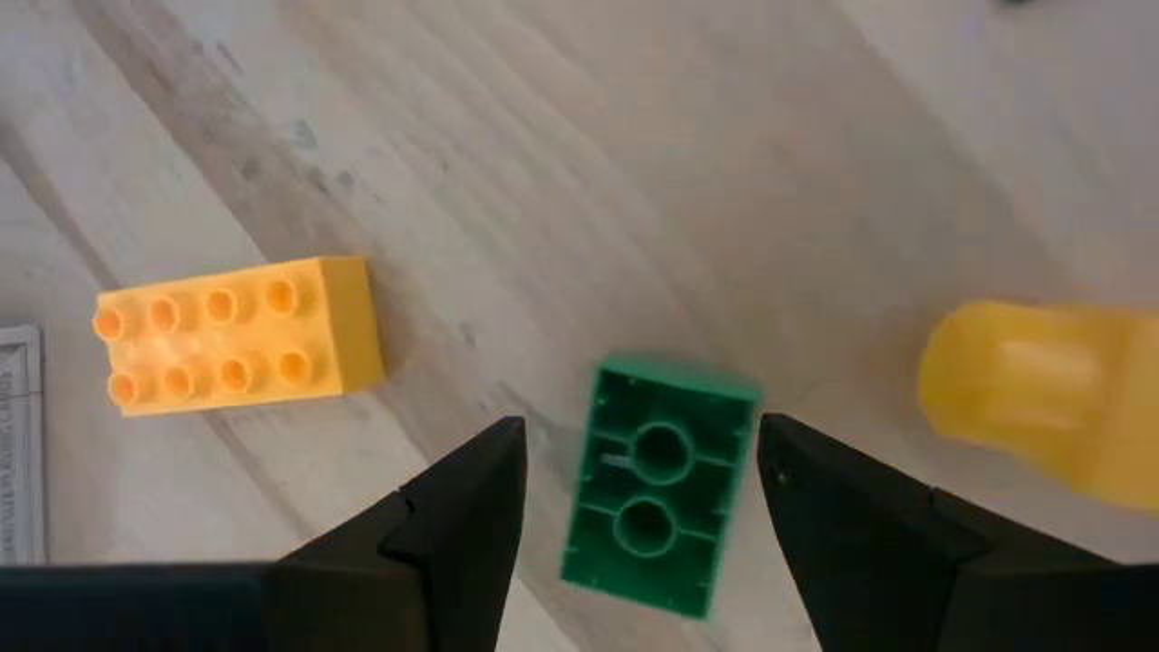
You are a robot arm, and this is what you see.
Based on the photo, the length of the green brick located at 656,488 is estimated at 46 millimetres.
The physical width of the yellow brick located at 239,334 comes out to 30 millimetres.
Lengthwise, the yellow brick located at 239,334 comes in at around 65 millimetres.
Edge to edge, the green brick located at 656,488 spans 30 millimetres.
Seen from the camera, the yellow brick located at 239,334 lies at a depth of 131 millimetres.
